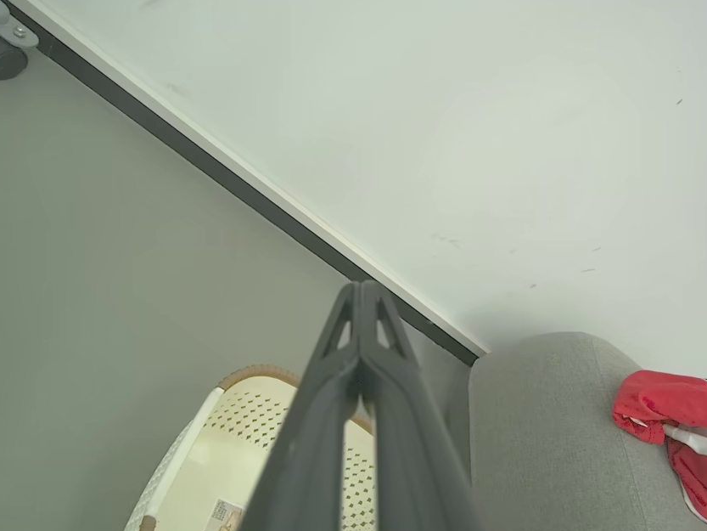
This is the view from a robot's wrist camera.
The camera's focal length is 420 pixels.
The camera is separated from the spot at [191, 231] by 618 mm.
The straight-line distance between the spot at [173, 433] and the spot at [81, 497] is 107 mm.
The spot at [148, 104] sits 612 mm from the camera.
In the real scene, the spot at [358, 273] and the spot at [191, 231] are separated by 304 mm, point to point.
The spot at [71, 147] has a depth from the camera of 552 mm.
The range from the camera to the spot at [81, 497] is 376 mm.
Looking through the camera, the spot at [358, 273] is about 770 mm away.
